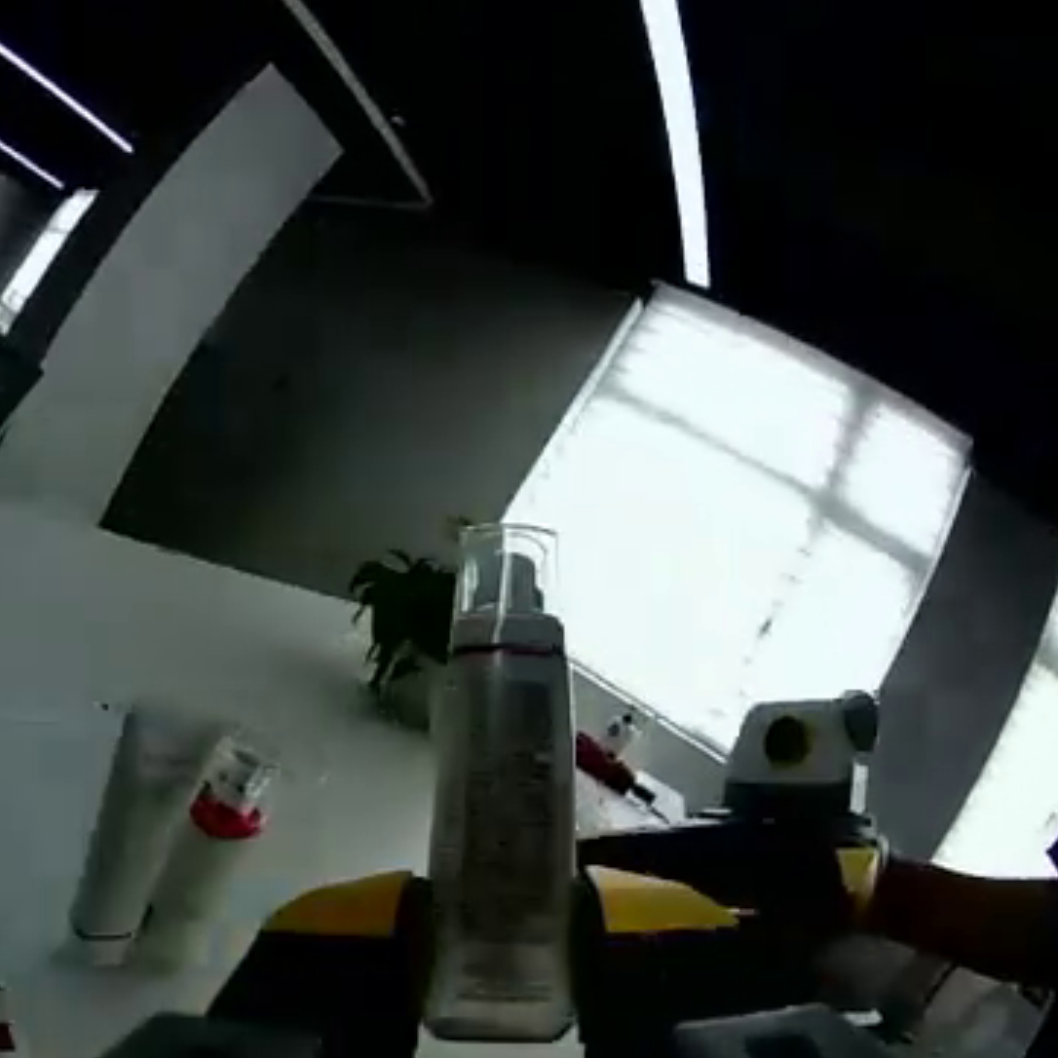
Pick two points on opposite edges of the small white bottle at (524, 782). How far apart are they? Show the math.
Physical size: about 2.5 cm
Endpoints: (438, 781), (573, 784)
Size in the image = sqrt((573 - 438)^2 + (784 - 781)^2) = 135 px
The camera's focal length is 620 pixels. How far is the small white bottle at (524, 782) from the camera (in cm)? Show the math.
Distance = focal length * physical size / size in the image = 620 * 2.5 / 135 = 11.5 cm
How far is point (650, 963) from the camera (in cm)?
7.7
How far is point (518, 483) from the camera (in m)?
2.71
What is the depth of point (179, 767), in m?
0.26
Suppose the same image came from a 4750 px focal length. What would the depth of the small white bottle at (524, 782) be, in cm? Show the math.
Distance = focal length * physical size / size in the image = 4750 * 2.5 / 135 = 88.0 cm
